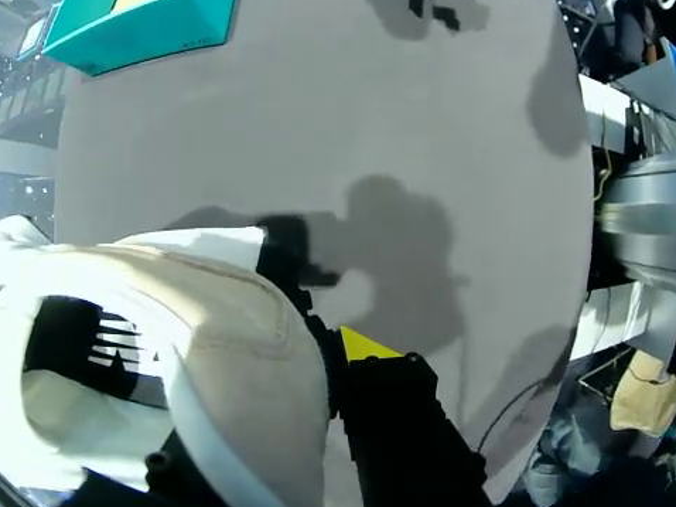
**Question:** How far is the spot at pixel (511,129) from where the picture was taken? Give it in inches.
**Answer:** I'd estimate 13.9 inches.

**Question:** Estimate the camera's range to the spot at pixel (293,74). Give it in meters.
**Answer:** The camera is 0.347 meters from the spot at pixel (293,74).

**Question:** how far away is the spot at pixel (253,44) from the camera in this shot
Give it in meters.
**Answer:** That's 0.339 meters.

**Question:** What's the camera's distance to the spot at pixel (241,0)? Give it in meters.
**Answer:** Its depth is about 0.325 meters.

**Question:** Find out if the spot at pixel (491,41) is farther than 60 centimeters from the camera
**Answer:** no

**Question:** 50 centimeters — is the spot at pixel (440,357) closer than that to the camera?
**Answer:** yes

